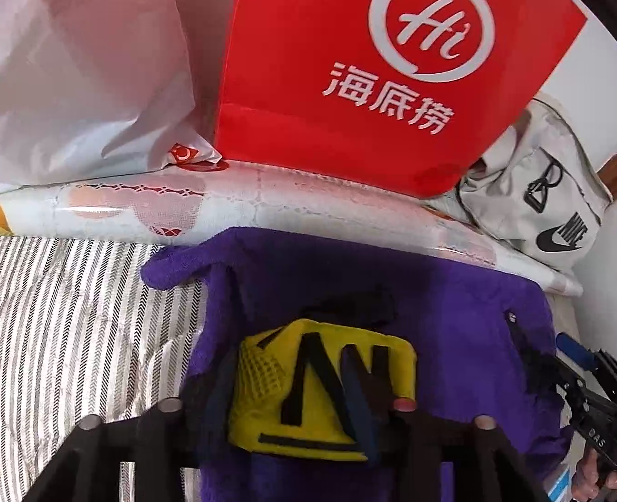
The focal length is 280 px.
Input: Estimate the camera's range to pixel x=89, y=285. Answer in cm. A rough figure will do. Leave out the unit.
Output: 13
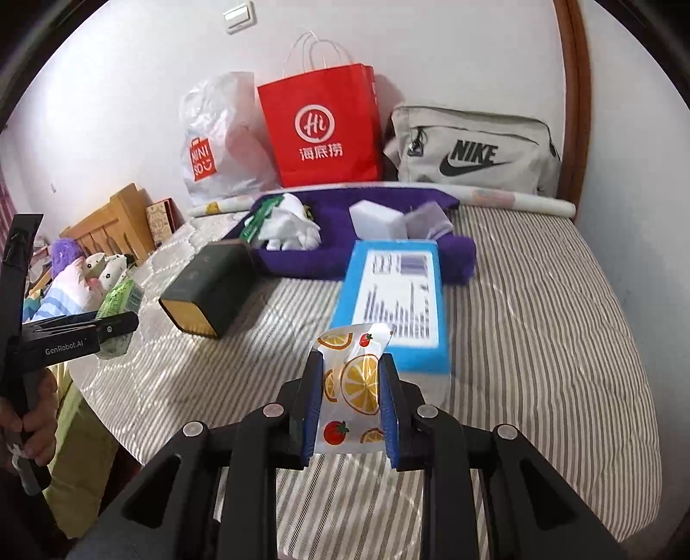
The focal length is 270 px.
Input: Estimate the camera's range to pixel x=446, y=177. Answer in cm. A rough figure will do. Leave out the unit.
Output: 44
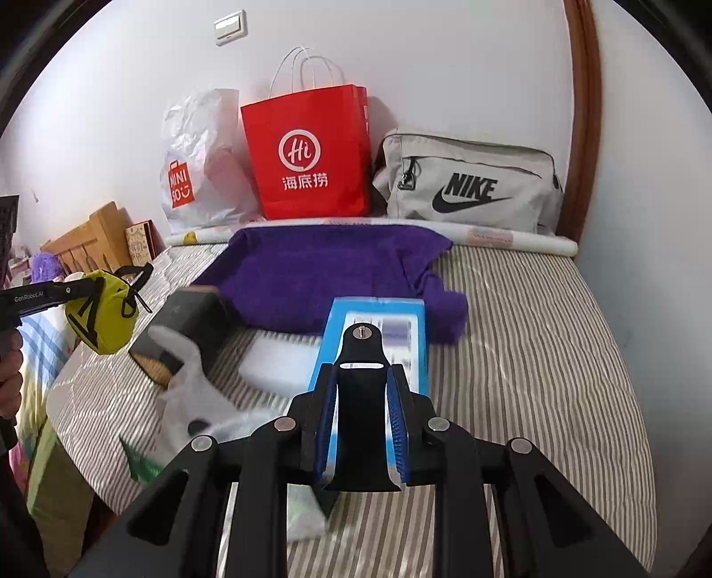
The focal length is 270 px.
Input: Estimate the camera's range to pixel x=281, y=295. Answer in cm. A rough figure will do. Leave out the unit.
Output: 36
